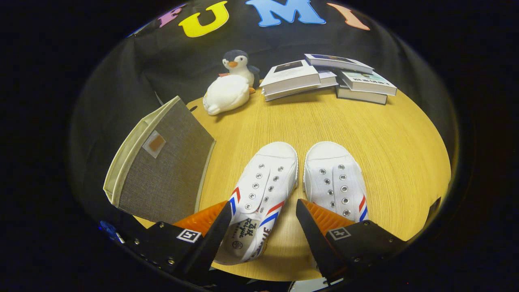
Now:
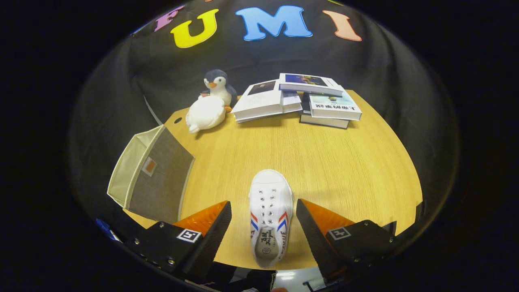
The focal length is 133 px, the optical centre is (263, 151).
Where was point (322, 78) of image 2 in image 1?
[348, 59]
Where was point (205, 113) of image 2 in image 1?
[227, 92]
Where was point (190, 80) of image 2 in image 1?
[204, 68]
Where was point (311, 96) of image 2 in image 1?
[344, 72]
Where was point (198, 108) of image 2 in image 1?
[217, 87]
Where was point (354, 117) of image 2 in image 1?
[391, 92]
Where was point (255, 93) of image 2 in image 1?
[282, 70]
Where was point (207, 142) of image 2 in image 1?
[231, 124]
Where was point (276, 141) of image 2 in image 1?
[318, 115]
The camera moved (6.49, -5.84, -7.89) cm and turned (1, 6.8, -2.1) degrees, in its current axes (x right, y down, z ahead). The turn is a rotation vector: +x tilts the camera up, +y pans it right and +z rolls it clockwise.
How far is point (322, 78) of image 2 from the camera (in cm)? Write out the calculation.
Match in image 1: (348, 59)
Lens distortion: too large to triangulate
Depth by eye ≈ 45.1 cm
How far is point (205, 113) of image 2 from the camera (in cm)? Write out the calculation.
Match in image 1: (227, 92)
Lens distortion: too large to triangulate
Depth by eye ≈ 44.0 cm
